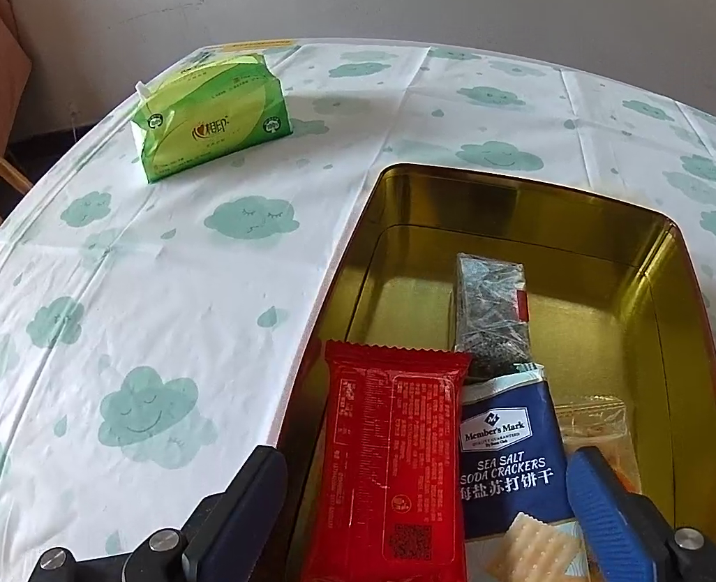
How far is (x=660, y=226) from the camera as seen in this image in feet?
0.66

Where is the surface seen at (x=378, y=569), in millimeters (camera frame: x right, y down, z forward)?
(4, 91, 121)

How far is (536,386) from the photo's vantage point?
0.16m

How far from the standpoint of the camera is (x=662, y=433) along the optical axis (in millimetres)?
168

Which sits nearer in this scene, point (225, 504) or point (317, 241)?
point (225, 504)

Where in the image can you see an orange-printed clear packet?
(598, 429)

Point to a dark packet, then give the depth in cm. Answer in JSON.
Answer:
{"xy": [490, 310], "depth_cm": 19.2}

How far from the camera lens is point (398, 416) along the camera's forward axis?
158 mm

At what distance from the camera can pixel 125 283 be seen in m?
0.27

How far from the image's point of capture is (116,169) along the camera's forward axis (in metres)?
0.37

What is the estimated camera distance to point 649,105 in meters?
0.40

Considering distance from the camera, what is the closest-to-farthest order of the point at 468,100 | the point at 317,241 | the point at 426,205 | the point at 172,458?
the point at 172,458 → the point at 426,205 → the point at 317,241 → the point at 468,100

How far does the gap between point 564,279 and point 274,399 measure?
0.18m

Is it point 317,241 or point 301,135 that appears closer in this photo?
point 317,241

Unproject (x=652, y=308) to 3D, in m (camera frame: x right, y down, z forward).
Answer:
(0.176, 0.006, 0.215)

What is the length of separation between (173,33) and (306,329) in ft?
4.97

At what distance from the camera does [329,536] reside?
0.419 feet

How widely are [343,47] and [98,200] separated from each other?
1.194 ft

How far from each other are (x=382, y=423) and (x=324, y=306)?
52mm
